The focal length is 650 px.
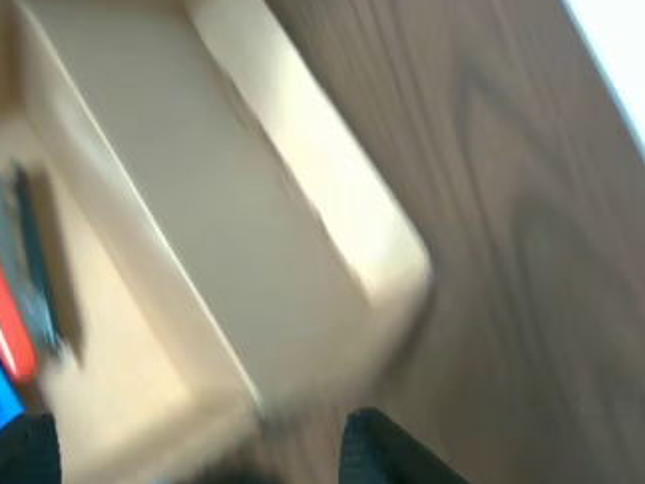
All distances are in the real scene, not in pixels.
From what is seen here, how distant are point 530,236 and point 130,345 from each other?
25.2cm

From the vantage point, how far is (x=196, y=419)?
0.913 ft

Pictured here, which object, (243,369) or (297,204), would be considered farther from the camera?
(297,204)

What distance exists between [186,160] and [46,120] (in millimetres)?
80

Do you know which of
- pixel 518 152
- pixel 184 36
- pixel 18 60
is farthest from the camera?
pixel 518 152

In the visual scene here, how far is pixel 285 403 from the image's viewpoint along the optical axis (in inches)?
9.86

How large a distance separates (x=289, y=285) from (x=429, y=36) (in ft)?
0.718

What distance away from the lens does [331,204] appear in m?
0.360

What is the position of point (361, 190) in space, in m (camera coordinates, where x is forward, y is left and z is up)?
(0.354, -0.019, 0.028)

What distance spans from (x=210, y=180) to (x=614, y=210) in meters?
0.287

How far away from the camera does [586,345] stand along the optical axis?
0.423m

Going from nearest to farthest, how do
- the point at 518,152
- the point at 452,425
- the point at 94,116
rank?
1. the point at 94,116
2. the point at 452,425
3. the point at 518,152

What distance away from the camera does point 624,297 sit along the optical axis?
441mm

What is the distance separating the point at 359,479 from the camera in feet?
0.286

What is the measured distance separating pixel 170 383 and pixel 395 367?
12.6 cm

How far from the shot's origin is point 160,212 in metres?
0.244

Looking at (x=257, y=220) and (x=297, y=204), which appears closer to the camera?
(x=257, y=220)

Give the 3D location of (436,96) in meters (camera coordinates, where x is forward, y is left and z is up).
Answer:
(0.423, -0.069, 0.091)

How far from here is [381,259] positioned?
361mm

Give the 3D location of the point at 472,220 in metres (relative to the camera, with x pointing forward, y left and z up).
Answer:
(0.413, -0.087, 0.014)

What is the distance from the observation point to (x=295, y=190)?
0.357 meters

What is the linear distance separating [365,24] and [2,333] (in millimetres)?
284

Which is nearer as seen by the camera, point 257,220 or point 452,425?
point 257,220
